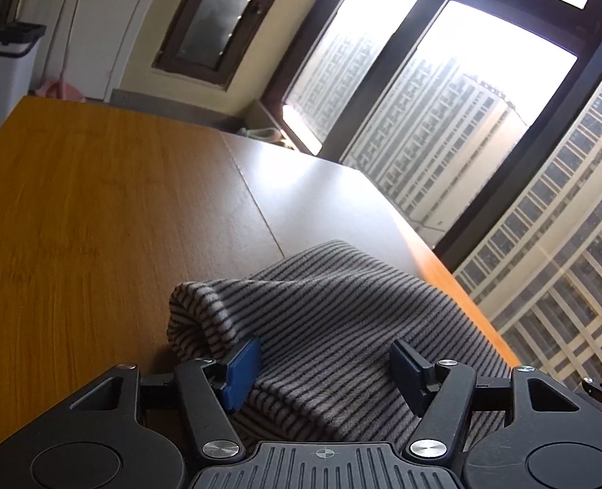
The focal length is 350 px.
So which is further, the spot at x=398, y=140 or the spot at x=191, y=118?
the spot at x=191, y=118

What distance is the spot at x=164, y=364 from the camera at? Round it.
about 16 cm

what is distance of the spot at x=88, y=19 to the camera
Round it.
about 117 cm

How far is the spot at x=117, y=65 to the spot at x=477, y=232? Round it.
about 180 cm

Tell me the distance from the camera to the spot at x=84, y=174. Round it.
about 24 cm

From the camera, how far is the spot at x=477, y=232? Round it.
about 95 cm

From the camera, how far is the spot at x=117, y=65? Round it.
about 145 cm

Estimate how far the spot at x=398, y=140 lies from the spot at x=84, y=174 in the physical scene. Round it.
about 124 cm

